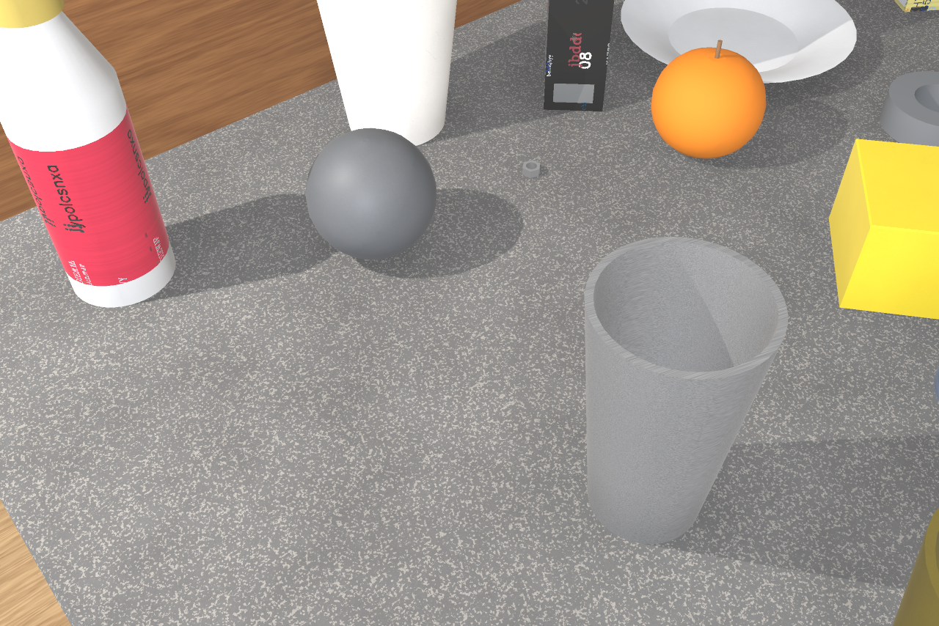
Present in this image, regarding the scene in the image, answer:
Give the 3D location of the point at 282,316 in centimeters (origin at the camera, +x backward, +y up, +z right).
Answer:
(-47.0, -0.2, -9.3)

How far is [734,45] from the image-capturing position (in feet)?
2.094

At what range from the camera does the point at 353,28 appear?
0.504 m

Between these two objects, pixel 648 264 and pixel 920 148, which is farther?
pixel 920 148

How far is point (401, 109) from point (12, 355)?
244mm

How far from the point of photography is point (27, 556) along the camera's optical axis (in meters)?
1.119

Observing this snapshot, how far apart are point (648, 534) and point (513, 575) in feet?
0.183

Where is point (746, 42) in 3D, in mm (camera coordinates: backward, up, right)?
(-641, 184, 188)

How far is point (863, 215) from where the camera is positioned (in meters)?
0.446

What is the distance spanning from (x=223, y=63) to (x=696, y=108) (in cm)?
54.2

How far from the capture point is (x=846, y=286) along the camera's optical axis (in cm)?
46.1

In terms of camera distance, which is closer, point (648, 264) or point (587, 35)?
point (648, 264)

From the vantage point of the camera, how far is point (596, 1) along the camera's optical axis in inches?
21.23

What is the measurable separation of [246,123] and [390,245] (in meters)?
0.177

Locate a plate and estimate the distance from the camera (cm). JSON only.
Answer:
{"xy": [747, 31], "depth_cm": 65.0}

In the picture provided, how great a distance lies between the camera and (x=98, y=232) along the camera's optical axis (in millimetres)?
441

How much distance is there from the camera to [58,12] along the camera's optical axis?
38.5 centimetres

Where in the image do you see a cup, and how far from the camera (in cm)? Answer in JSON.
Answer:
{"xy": [661, 410], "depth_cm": 30.6}

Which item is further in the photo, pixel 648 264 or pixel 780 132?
pixel 780 132
